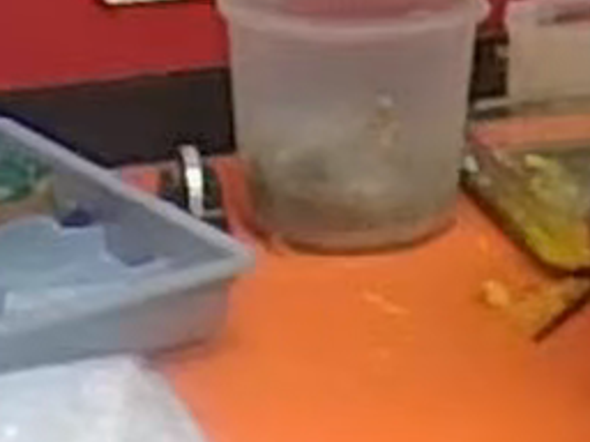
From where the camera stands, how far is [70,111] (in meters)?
2.125

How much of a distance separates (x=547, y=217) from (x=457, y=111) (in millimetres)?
149

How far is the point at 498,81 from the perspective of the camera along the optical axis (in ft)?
7.805

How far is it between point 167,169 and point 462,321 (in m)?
0.376

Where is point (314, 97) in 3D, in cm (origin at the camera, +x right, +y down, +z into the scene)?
(2.1, -13.1, 194.2)

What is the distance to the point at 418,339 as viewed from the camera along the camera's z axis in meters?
1.749

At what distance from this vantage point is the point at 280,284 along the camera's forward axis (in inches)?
69.19

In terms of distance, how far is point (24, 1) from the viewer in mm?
2079

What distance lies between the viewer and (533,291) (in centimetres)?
181.9

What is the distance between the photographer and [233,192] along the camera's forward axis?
76.46 inches

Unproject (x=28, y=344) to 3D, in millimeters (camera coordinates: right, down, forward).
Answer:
(-221, 103, 1519)

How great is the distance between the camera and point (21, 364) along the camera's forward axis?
1514 mm

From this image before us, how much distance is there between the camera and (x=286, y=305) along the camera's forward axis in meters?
1.739

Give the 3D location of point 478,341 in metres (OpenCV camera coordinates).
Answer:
(0.174, 0.115, 1.743)
